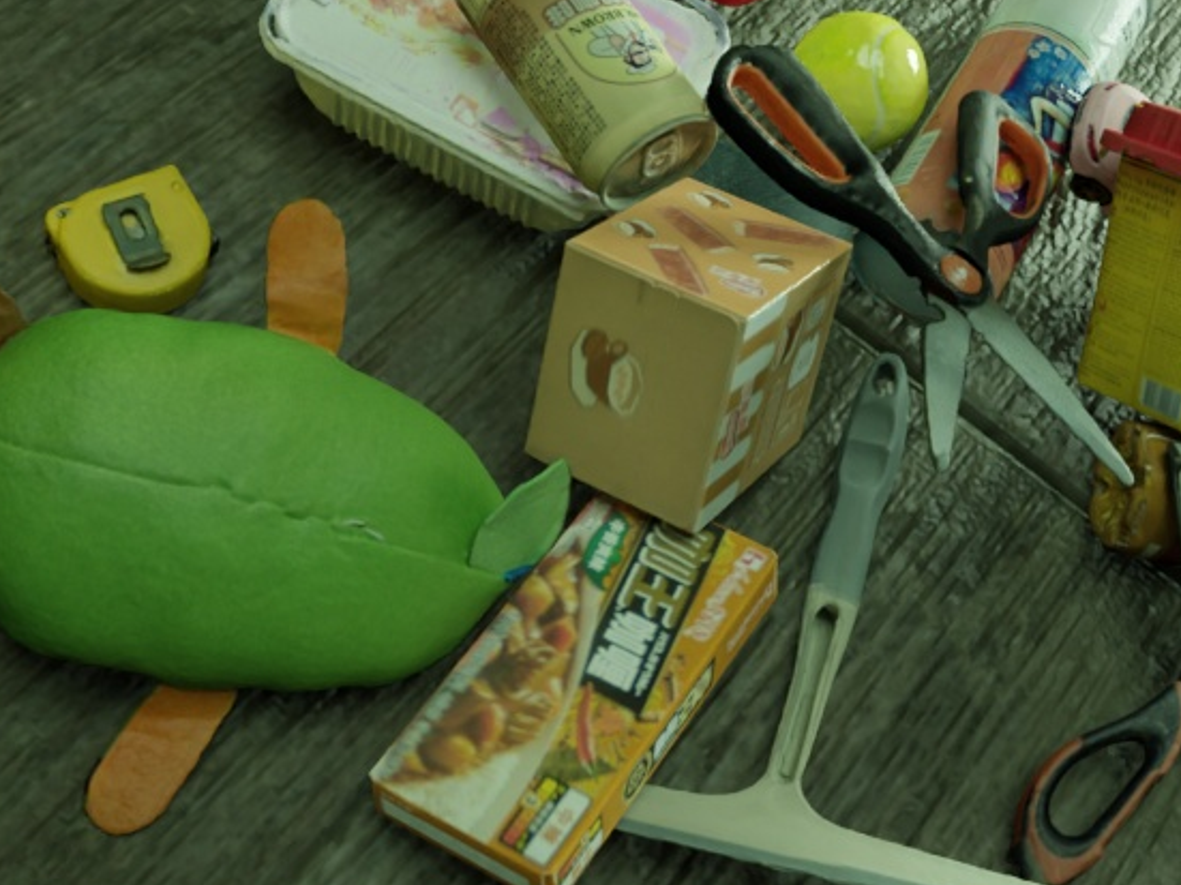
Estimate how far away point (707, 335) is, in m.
0.709
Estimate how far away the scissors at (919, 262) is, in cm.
76.1
